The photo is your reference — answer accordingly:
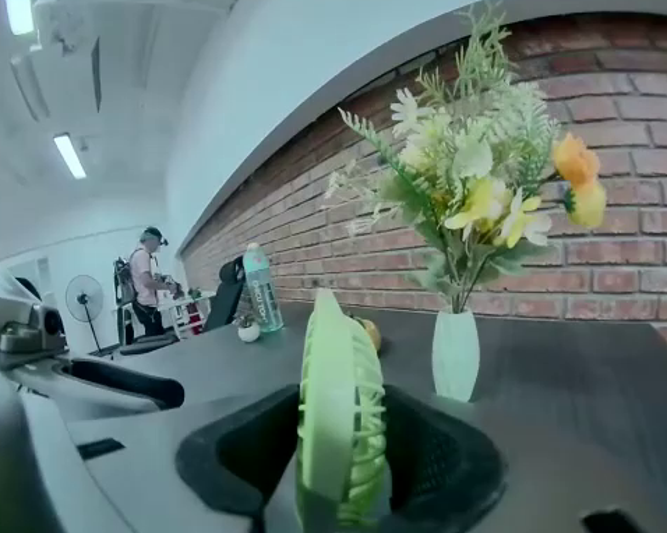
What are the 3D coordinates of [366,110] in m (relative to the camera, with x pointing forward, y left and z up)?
(0.568, -0.095, 0.479)

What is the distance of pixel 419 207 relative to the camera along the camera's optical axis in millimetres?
160

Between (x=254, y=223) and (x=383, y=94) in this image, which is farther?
(x=254, y=223)

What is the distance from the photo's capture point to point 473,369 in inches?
7.71

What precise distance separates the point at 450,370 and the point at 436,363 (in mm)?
20

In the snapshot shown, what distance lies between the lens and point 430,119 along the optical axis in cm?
11.3

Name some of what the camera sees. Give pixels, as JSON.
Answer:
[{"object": "fan", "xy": [332, 355]}]

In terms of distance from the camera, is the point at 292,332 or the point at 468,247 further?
the point at 292,332

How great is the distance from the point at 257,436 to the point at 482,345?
410mm

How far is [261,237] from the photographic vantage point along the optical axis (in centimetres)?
114.7

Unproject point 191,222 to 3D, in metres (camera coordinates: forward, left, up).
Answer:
(1.819, 1.356, 0.439)

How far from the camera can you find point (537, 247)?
14.0 cm

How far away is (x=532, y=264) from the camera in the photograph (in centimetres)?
34.8

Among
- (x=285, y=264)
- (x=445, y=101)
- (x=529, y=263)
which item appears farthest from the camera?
(x=285, y=264)

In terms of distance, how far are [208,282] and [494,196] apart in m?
2.724

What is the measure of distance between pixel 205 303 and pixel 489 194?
92.19 inches

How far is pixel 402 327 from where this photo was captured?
48.5 centimetres

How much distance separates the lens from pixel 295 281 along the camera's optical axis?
979 millimetres
